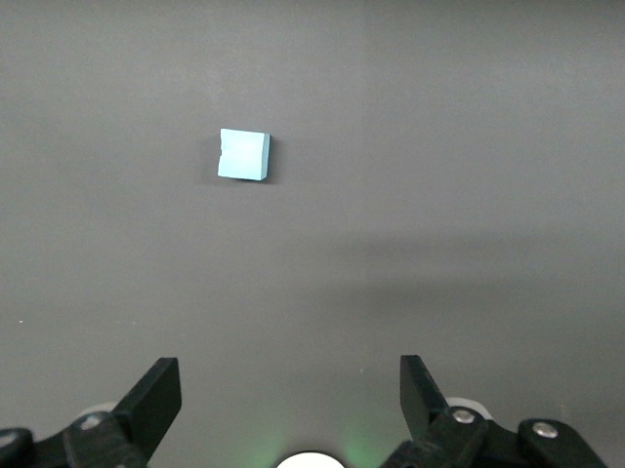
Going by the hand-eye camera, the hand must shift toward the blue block up.
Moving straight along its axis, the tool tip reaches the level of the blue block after thirty-six centimetres.
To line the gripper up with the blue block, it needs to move nine centimetres left.
